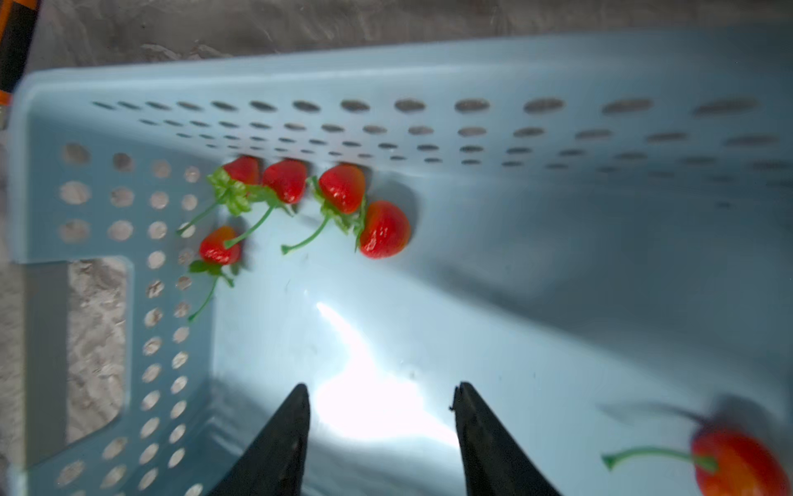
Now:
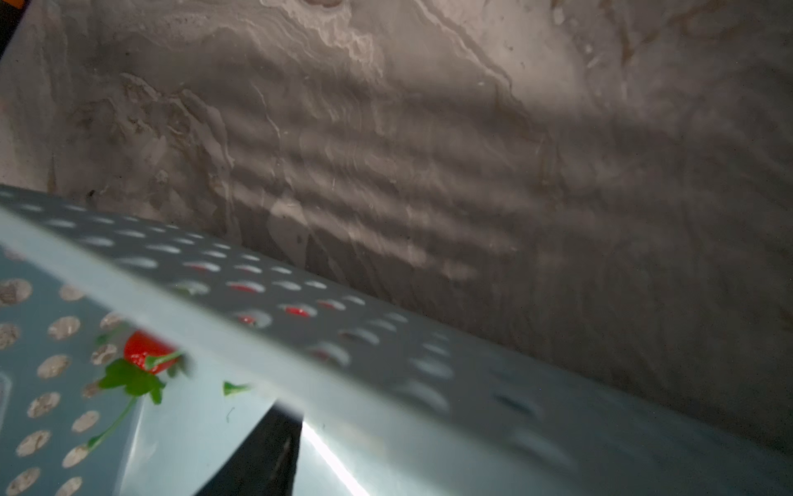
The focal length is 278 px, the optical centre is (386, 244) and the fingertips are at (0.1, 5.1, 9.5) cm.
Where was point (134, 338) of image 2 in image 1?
[205, 241]
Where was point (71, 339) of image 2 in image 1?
[162, 240]
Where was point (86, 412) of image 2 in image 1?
[181, 301]
